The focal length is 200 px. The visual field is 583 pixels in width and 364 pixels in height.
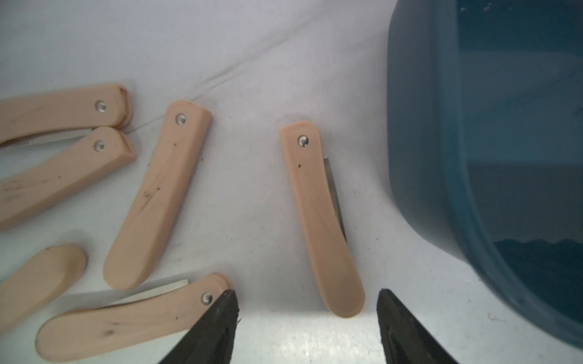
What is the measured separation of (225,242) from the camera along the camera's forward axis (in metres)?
0.110

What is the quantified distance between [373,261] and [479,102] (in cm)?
10.1

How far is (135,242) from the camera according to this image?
101 millimetres

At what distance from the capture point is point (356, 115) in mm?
113

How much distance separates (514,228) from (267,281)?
0.446 feet

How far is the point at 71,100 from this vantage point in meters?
0.104

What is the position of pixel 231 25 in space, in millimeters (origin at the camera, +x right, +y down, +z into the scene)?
(-39, -83, 115)

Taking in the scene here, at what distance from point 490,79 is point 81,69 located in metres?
0.227

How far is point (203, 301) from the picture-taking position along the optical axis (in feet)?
0.336

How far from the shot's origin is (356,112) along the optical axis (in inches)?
4.47

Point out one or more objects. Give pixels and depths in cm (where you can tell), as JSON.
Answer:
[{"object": "peach-pink knives", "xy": [158, 188], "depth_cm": 10.2}, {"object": "pink knife", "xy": [318, 220], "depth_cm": 10.2}, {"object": "empty blue box", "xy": [416, 126]}]

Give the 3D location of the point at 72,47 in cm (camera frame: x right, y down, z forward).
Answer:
(-12.7, -7.0, 11.3)

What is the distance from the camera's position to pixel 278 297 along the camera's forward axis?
0.110 m

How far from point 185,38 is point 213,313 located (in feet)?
0.432

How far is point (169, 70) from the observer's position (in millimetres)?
114
